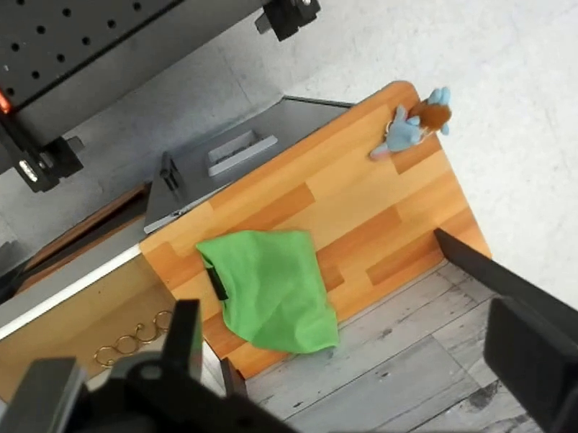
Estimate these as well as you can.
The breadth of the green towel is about 137 mm.
